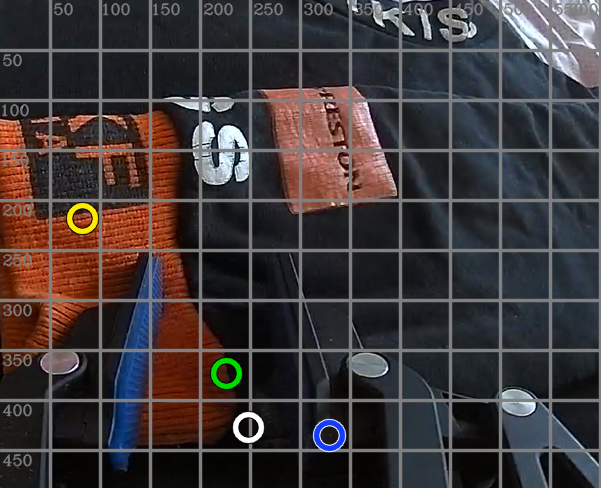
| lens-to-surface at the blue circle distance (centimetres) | 7.3 |
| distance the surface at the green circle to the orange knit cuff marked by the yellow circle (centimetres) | 4.8 |
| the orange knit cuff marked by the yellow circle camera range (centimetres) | 10.6 |
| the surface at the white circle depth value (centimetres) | 10.9 |
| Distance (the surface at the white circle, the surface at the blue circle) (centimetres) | 4.1 |
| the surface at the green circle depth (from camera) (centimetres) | 10.9 |
